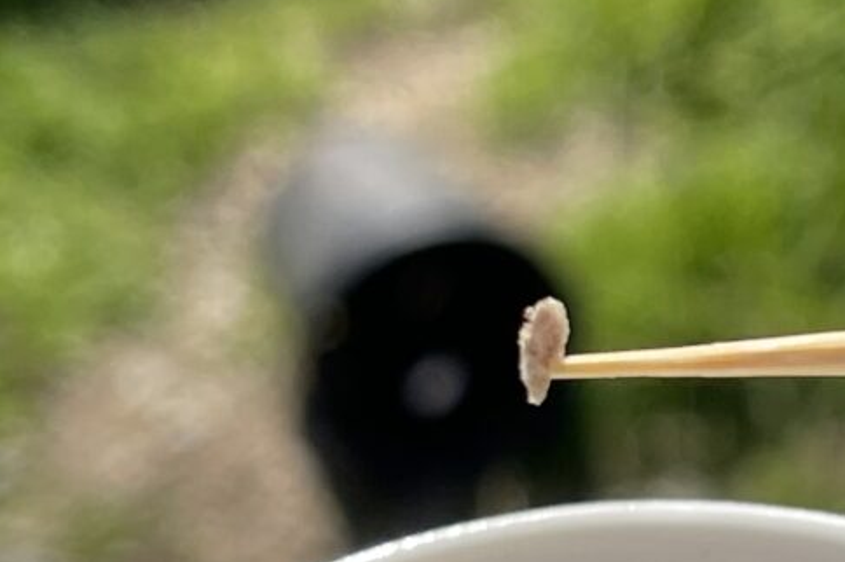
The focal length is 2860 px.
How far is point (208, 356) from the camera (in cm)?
180.2
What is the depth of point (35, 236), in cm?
187.8
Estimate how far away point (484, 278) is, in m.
1.72
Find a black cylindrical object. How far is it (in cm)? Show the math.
Location: (412, 344)
Edge pixels: (334, 130), (475, 512)
Apparent size = sqrt((475 - 334)**2 + (512 - 130)**2) = 407 px
Actual size ~ 24.0 cm
Distance from the camera = focal length * actual size / apparent size = 2860 * 24.0 / 407 = 168.6 cm
